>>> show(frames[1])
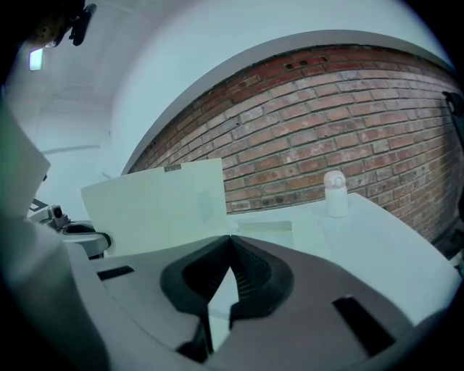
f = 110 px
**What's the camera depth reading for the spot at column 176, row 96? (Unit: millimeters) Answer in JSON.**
{"answer_mm": 437}

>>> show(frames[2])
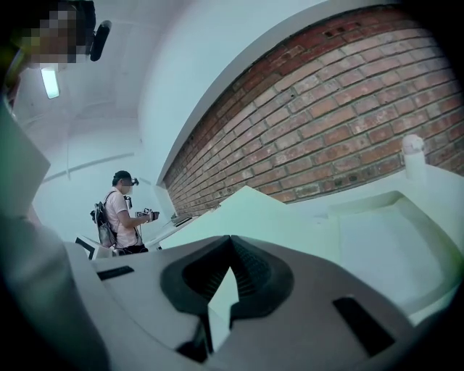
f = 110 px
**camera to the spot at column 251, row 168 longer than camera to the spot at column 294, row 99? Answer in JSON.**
{"answer": true}

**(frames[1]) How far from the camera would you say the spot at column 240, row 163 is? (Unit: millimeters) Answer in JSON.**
{"answer_mm": 518}

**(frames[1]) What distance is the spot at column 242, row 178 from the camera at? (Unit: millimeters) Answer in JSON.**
{"answer_mm": 527}

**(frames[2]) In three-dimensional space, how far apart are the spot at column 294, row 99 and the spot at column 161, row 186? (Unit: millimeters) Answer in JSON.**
{"answer_mm": 1982}

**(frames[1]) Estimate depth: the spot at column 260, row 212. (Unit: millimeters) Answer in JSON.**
{"answer_mm": 497}

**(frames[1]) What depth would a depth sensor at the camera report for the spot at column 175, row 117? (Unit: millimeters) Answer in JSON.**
{"answer_mm": 611}

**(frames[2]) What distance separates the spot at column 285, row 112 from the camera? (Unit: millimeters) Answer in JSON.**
{"answer_mm": 390}

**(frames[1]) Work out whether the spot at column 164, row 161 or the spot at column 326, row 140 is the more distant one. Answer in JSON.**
{"answer": "spot at column 164, row 161"}

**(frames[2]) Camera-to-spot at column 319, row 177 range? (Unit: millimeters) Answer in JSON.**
{"answer_mm": 376}

